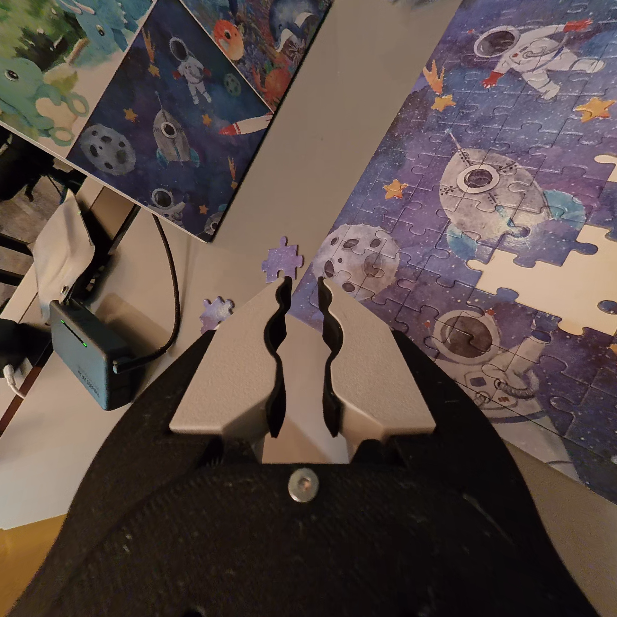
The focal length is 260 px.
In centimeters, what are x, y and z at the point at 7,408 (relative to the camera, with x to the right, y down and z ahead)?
(-36.8, 12.2, 31.6)

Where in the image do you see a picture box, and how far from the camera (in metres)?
[173,110], 0.208 metres

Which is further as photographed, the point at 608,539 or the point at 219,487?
the point at 608,539

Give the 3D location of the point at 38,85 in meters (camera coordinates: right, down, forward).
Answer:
(-0.168, -0.138, 0.161)

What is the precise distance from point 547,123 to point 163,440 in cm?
25.3

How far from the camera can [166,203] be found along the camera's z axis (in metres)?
0.220

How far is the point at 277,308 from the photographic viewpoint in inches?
4.27

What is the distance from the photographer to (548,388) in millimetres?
128

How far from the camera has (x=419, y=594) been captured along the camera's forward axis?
0.125 ft

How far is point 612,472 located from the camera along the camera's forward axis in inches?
4.43

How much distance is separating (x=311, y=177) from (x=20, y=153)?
2.005 metres

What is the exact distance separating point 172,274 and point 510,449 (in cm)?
27.9

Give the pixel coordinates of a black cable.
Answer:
(172, 267)

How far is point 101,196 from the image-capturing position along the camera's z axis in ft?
1.197

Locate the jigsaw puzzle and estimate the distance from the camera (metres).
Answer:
(467, 233), 0.162 metres

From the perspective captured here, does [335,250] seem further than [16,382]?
No

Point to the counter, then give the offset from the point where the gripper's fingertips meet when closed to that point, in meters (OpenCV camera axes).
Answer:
(334, 133), offset (0.022, -0.139, 0.075)

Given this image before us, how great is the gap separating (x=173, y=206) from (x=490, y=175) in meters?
0.241

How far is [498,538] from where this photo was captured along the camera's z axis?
4.4 cm

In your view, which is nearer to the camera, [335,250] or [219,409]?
[219,409]

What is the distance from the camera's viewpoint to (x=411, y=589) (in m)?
0.038
